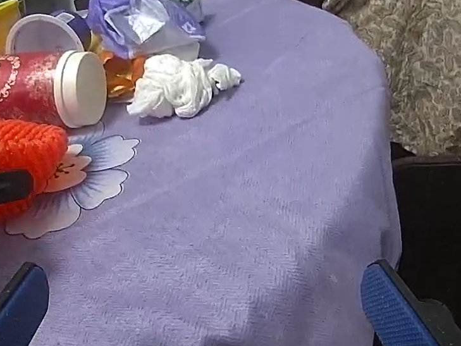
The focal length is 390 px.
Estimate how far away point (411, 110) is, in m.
0.773
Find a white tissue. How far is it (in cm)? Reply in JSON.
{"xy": [172, 86], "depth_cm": 29.2}
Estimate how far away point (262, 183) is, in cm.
22.2
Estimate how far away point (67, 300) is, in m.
0.174
